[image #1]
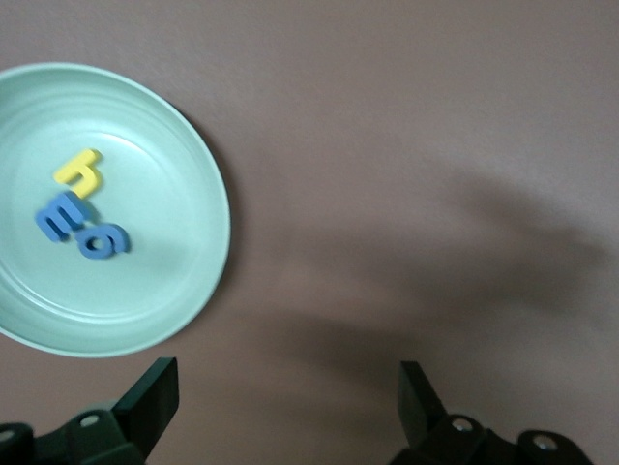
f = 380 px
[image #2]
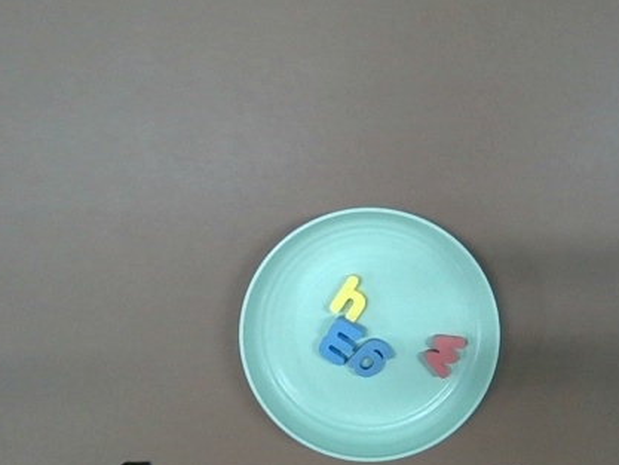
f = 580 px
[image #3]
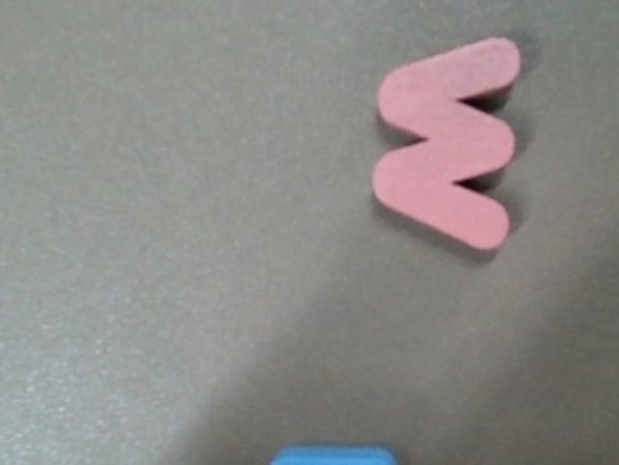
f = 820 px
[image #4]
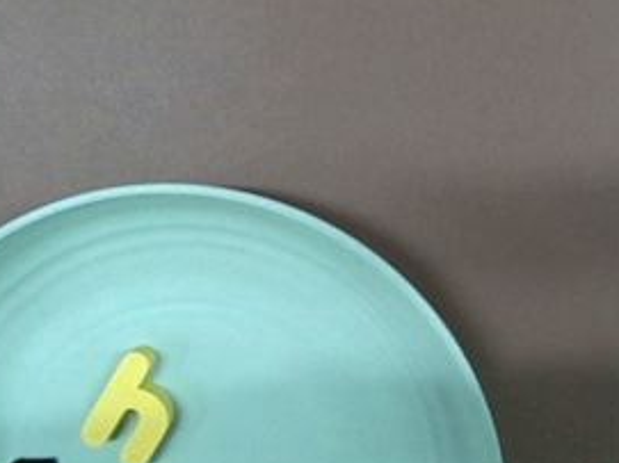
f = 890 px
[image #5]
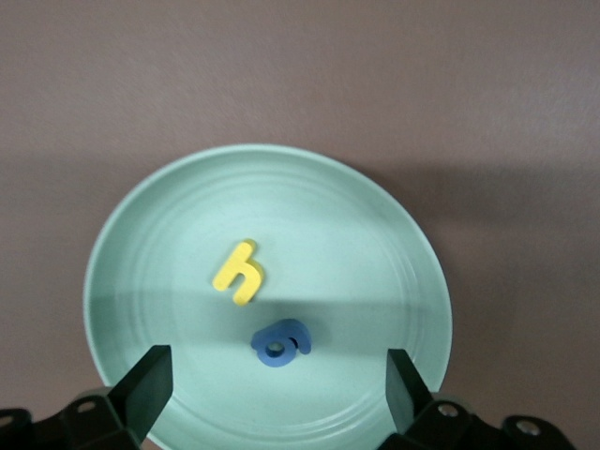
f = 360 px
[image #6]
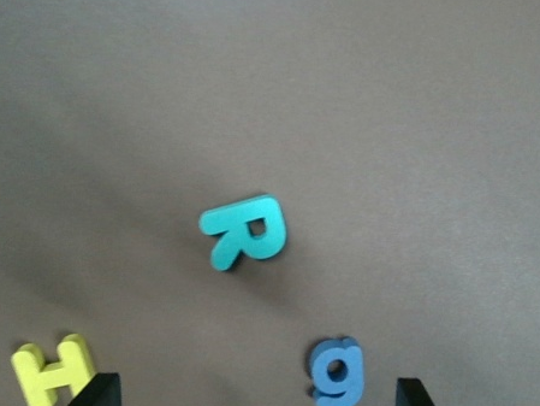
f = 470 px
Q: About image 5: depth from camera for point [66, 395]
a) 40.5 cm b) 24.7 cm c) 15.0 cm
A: b) 24.7 cm
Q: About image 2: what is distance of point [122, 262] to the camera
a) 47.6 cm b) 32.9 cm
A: a) 47.6 cm
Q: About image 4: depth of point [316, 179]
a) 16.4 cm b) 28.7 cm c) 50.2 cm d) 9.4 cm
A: b) 28.7 cm
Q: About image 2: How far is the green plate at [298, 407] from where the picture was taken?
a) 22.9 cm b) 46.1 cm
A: b) 46.1 cm
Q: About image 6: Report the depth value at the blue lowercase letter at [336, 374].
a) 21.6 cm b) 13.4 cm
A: a) 21.6 cm
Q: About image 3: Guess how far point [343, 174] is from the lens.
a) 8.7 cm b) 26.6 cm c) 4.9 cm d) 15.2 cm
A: d) 15.2 cm
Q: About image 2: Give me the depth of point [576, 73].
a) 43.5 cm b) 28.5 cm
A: a) 43.5 cm
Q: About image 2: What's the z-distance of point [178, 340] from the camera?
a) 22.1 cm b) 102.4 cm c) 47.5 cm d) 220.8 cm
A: c) 47.5 cm
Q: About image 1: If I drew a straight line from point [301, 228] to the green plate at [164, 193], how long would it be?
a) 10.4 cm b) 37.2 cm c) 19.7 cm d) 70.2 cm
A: a) 10.4 cm
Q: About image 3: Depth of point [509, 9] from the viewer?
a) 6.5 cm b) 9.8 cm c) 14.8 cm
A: c) 14.8 cm
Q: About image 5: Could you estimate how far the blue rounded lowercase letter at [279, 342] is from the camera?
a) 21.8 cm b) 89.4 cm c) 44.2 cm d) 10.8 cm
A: a) 21.8 cm
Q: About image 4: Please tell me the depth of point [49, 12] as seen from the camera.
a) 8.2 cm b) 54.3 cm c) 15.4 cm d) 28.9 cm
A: d) 28.9 cm
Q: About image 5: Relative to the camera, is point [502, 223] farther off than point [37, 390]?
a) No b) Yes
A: a) No
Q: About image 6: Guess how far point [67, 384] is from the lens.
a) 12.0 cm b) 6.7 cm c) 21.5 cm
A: c) 21.5 cm
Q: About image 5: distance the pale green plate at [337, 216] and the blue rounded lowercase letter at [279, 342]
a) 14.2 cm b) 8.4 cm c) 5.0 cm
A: b) 8.4 cm
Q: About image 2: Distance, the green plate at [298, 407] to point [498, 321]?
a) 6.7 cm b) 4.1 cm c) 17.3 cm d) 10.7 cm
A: c) 17.3 cm
